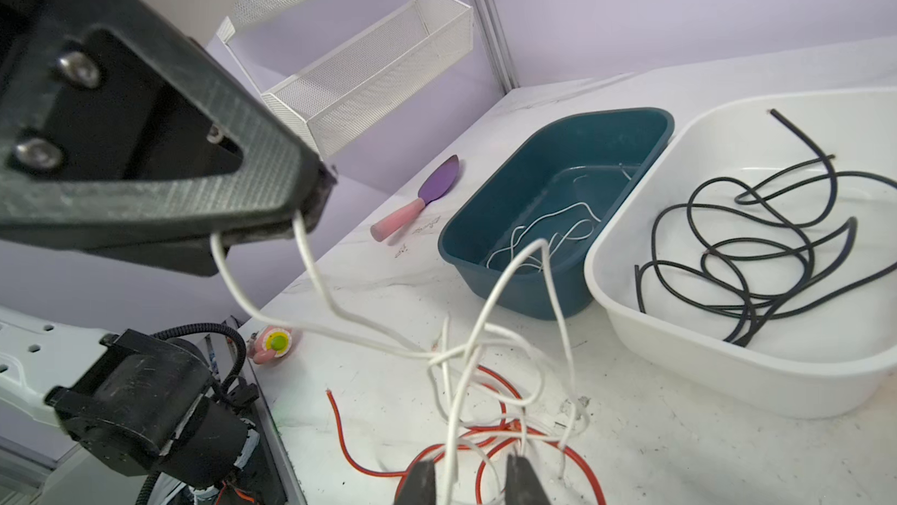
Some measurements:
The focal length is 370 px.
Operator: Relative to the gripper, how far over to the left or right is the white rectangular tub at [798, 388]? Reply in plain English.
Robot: For the white rectangular tub at [798, 388]: 162 millimeters right.
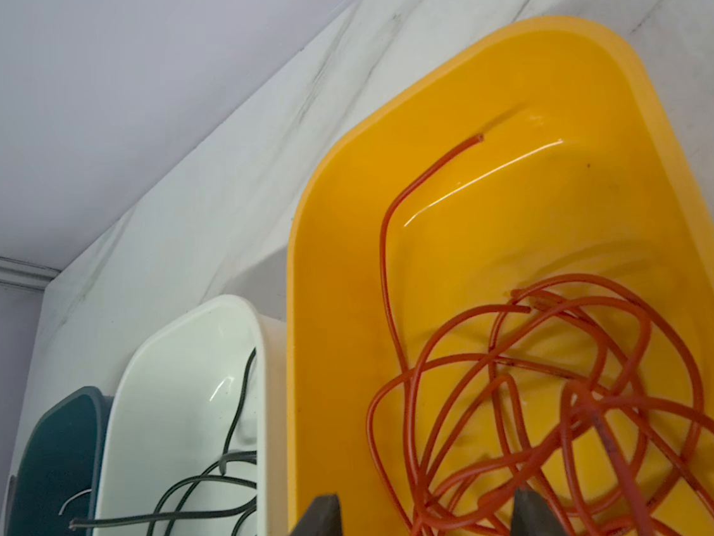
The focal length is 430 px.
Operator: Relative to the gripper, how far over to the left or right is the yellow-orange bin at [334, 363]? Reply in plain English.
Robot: For the yellow-orange bin: 39 millimeters left.
